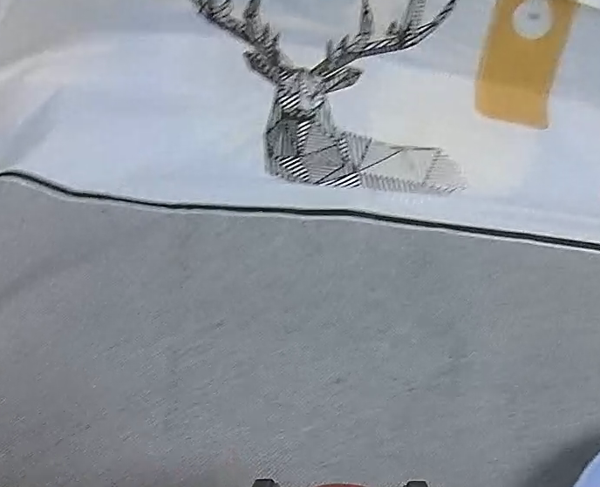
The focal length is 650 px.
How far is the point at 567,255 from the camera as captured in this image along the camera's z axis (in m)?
0.370

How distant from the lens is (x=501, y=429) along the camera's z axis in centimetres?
27.7

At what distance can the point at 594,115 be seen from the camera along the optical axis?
46.8cm

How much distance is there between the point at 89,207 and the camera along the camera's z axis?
326 mm

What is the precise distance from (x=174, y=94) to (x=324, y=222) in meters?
0.141

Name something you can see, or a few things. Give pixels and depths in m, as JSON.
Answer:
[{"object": "grey cloth", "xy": [276, 368], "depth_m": 0.281}]

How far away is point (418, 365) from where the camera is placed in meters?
0.295

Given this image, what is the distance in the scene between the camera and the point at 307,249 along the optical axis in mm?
335

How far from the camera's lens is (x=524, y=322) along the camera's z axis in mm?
326

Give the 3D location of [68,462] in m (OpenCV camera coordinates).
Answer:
(-0.091, 0.082, 0.231)

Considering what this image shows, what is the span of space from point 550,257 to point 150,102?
26.4cm

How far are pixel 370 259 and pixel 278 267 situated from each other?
50 mm

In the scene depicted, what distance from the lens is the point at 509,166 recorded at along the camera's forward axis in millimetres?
425

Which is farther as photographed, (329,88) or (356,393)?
(329,88)

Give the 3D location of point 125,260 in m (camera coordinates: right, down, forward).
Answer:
(-0.085, 0.007, 0.307)

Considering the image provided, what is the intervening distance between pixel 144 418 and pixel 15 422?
0.054m

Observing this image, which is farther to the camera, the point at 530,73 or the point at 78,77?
the point at 530,73

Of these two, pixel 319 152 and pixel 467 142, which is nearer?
pixel 319 152
